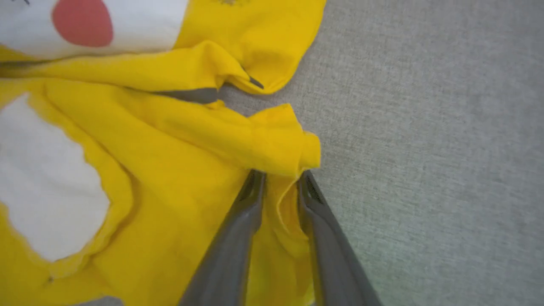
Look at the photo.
**From this vantage point, how far off is the garment located at (x=169, y=148)? A rough figure will do.**
88 mm.

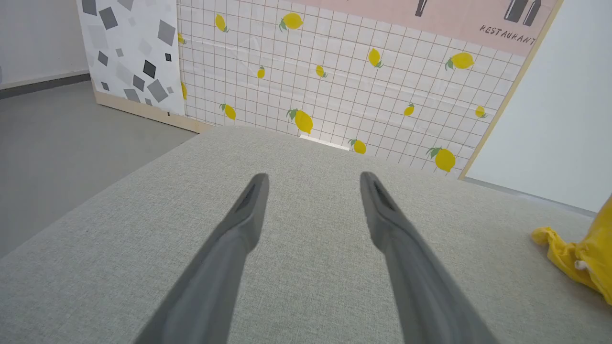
**From this vantage point, how far off is the spot at (x=337, y=173)? A rough figure will do.**
385 mm.

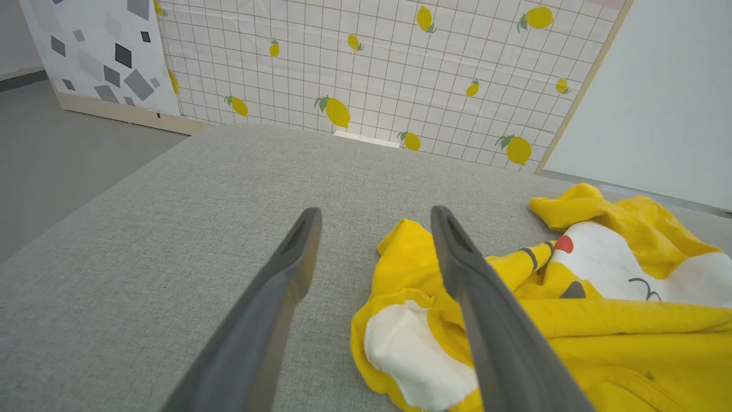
**From this vantage point, how far off is the lemon-print grid wall located at (x=372, y=68)? A rough figure will do.**
809 mm.

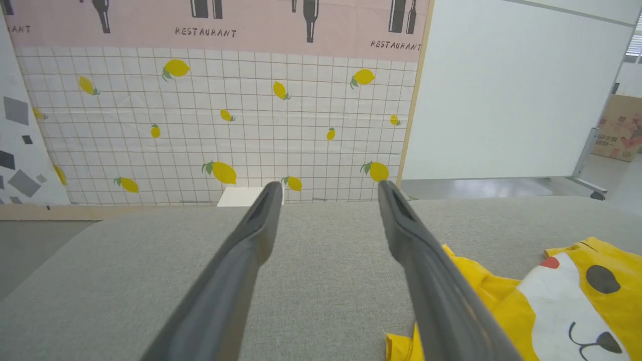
**From this vantage point, how far off is the bright yellow cotton T-shirt located at (x=506, y=301)? A rough figure will do.**
234 mm.

